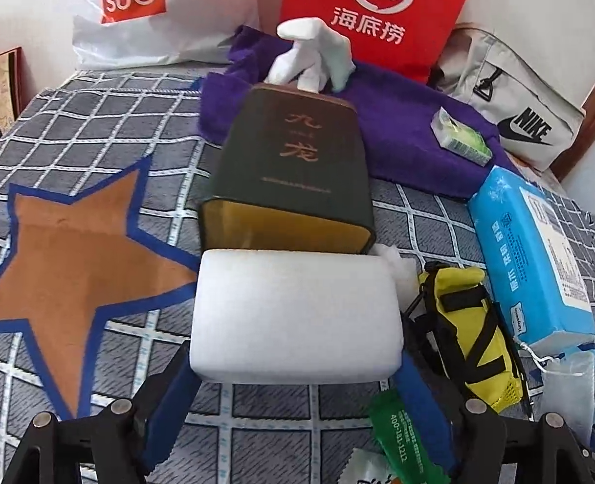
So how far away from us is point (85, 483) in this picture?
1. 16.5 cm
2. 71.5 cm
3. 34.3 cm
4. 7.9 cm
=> 4
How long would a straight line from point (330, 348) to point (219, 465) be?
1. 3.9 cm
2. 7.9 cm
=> 2
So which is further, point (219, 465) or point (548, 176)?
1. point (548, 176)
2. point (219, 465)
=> 1
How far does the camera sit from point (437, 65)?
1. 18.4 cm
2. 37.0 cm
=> 2
